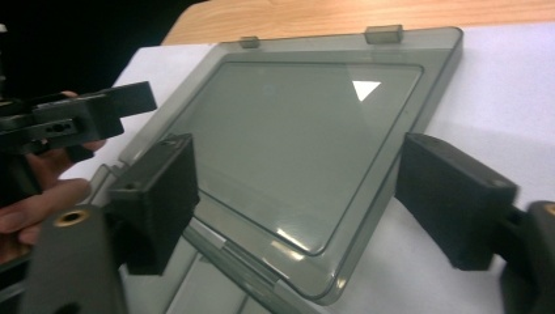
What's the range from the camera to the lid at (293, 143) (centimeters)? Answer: Depth: 16.7 cm.
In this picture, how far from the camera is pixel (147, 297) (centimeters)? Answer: 16.2 cm or so.
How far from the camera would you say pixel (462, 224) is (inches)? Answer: I'd say 2.6 in.
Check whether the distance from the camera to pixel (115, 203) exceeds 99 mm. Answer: no
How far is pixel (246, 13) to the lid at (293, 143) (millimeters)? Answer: Approximately 234 mm.
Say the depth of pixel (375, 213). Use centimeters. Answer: It's 12.5 cm away.
